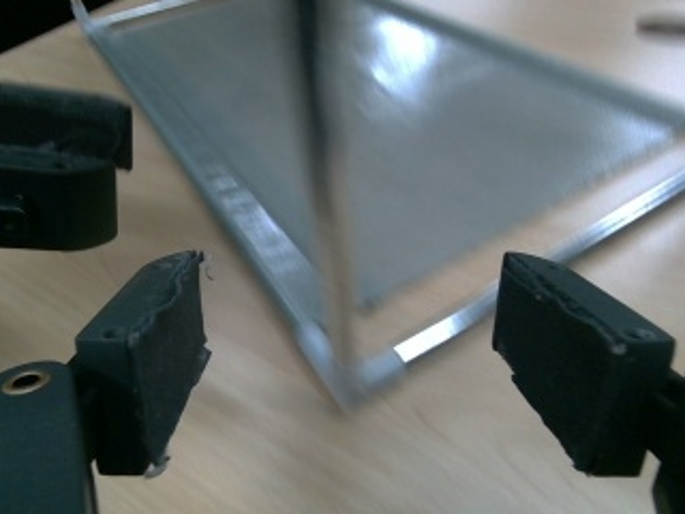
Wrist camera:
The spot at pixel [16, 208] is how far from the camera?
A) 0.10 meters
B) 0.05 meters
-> A)
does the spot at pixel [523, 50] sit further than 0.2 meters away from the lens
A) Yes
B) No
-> A)
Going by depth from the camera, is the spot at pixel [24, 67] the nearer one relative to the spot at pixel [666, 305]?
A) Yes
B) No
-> B)
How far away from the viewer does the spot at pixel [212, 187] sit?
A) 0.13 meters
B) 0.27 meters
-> B)
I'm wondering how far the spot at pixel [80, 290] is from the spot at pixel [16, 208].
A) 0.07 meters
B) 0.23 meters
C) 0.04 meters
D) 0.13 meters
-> D)
